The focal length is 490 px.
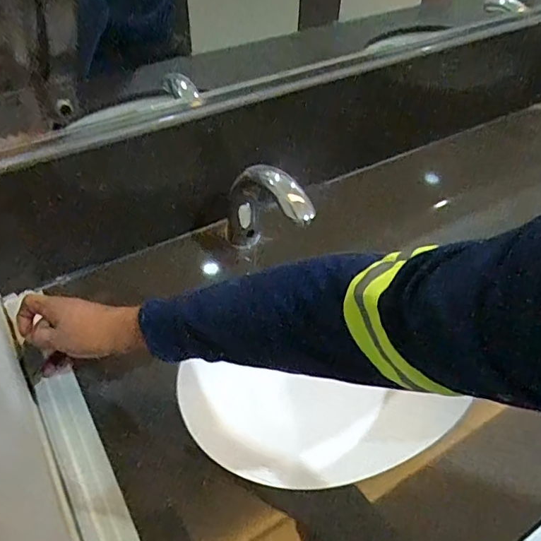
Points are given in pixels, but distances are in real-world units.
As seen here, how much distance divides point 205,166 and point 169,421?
15.15 inches

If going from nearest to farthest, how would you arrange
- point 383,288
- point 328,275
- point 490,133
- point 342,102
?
point 383,288 → point 328,275 → point 342,102 → point 490,133

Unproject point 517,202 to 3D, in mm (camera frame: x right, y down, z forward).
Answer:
(667, -184, 1340)

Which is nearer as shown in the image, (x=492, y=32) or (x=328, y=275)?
(x=328, y=275)

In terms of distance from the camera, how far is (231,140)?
736 millimetres

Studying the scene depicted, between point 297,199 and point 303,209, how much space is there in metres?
0.015

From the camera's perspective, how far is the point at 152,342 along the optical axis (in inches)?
19.83

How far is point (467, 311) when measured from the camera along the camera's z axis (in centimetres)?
30.1

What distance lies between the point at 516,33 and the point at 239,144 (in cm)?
62.7

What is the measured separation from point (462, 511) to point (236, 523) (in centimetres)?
23.9

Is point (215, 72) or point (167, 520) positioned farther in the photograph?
point (215, 72)

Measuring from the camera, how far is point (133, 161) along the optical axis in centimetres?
74.4

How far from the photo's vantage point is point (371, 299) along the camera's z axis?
0.335 meters

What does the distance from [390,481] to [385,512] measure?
3.2cm

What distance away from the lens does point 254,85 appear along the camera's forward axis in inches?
27.69

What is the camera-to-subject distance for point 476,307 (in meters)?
0.296

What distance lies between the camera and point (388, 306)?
0.328 metres

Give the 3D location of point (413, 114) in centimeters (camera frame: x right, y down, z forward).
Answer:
(23.7, -25.8, 81.8)

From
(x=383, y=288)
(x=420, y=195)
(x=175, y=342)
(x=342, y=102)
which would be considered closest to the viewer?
(x=383, y=288)

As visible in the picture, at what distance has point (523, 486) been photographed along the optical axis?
52.9 centimetres

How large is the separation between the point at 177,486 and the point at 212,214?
1.420ft

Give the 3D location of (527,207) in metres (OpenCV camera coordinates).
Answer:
(0.681, -0.167, 1.312)

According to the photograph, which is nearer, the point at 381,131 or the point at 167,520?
the point at 167,520
